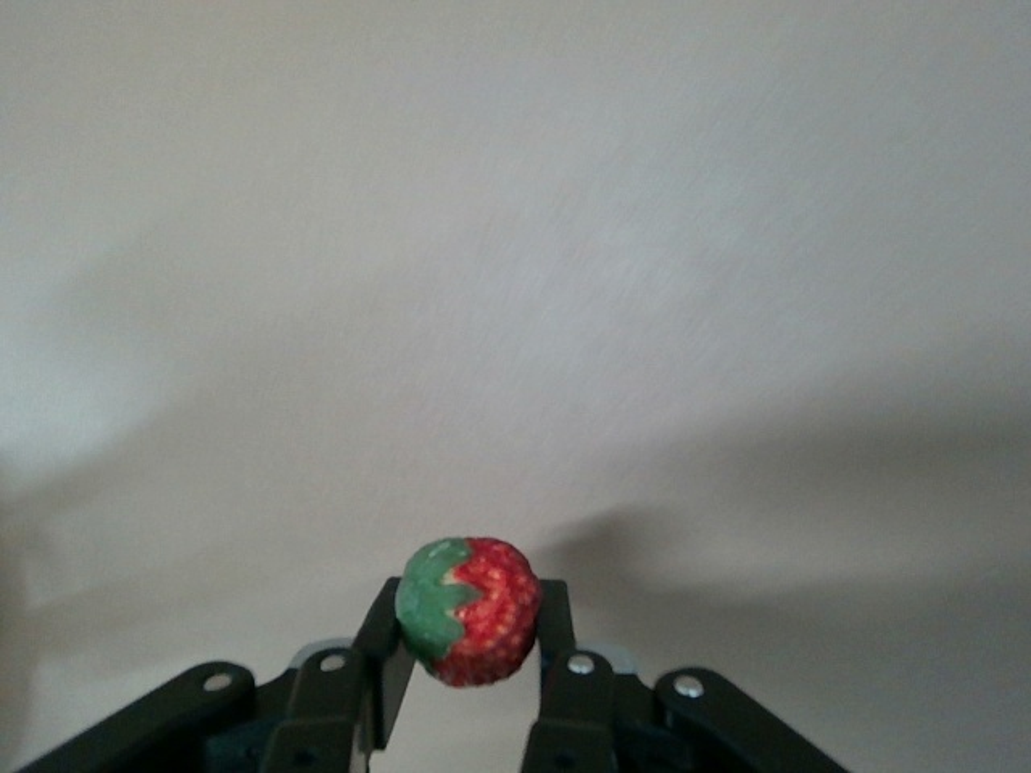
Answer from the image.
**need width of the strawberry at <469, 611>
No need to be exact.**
Roughly 3 cm.

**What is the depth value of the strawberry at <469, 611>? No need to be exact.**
Roughly 13 cm.

